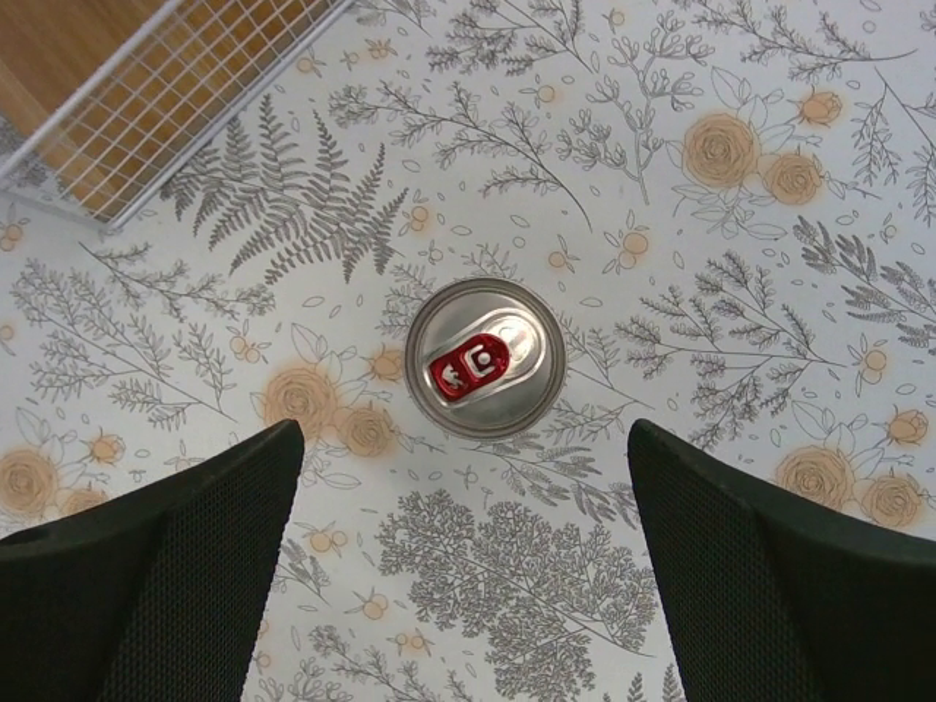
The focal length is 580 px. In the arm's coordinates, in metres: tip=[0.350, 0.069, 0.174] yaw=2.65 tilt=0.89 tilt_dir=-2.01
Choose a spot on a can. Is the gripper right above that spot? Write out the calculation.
Can: at (486, 344)
Where the gripper would land: (470, 420)
Gap right in the picture ≈ 0.004 m
Gap up in the picture ≈ 0.024 m
Picture right, in the arm's axes = (cos(yaw), sin(yaw)) = (cos(2.65), sin(2.65)) = (-0.882, 0.472)
Picture up, in the arm's axes = (-sin(yaw), cos(yaw)) = (-0.472, -0.882)
Move = gap right × picture right + gap up × picture up = 0.004 × (-0.882, 0.472) + 0.024 × (-0.472, -0.882) = (-0.015, -0.019) m
Target = tip + move = (0.350, 0.069) + (-0.015, -0.019) = (0.335, 0.050) m
Distance to move = √((-0.015)² + (-0.019)²) = 0.024 m
Lined up (within 0.02 m)? 0.024 ≥ 0.02, so no
